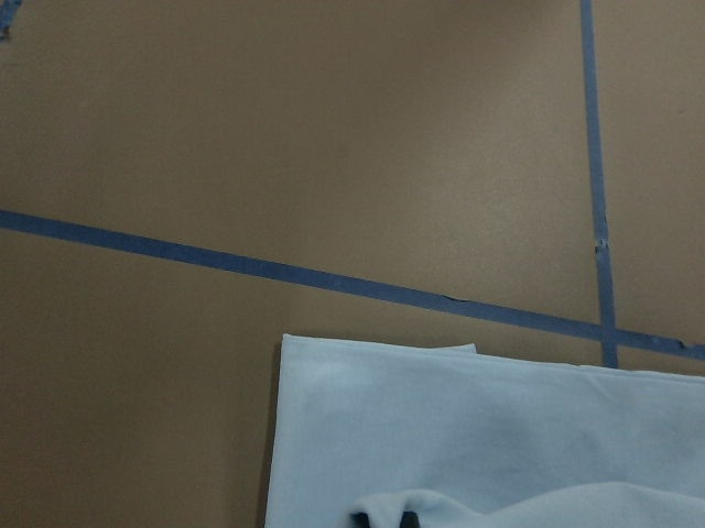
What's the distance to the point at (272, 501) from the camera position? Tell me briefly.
The distance between the lens and the point at (272, 501) is 24.5 cm.
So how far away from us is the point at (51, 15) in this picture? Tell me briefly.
From where the picture was taken, the point at (51, 15) is about 32.5 cm away.
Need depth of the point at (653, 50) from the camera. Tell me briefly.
The range from the camera to the point at (653, 50) is 40.3 cm.
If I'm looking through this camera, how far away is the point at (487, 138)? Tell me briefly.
From where the picture was taken, the point at (487, 138) is about 34.5 cm away.
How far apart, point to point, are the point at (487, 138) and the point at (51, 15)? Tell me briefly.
The 3D distance between the point at (487, 138) and the point at (51, 15) comes to 29.3 cm.
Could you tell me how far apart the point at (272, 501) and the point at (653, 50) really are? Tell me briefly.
The distance from the point at (272, 501) to the point at (653, 50) is 42.7 cm.
